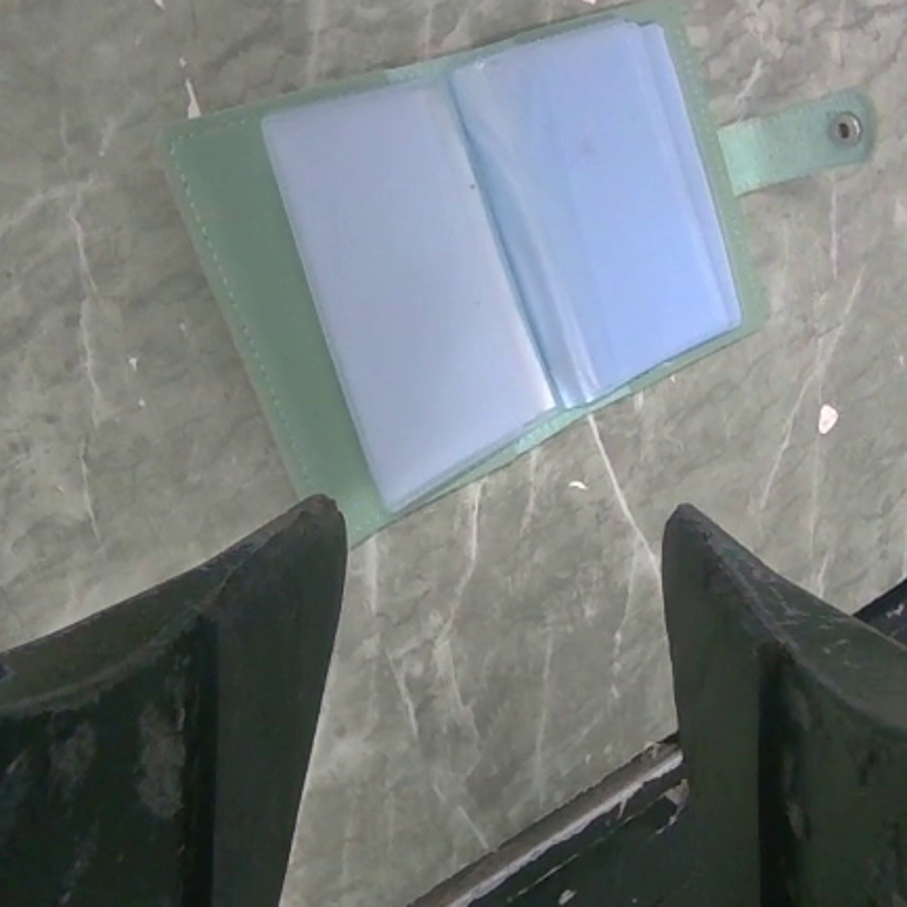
Input: tcp to the card holder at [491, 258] along the approach axis, how far
I need it in inches.
Output: 3.6 inches more.
